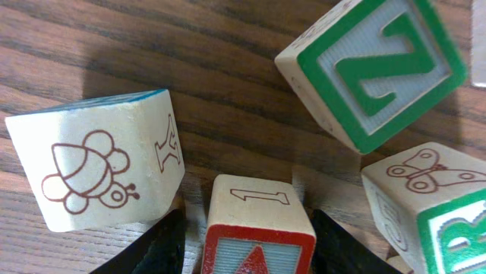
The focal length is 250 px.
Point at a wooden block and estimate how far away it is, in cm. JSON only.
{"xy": [260, 235], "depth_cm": 6.3}
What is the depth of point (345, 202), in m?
0.10
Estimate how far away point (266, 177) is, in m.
0.09
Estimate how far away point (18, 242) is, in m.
0.10
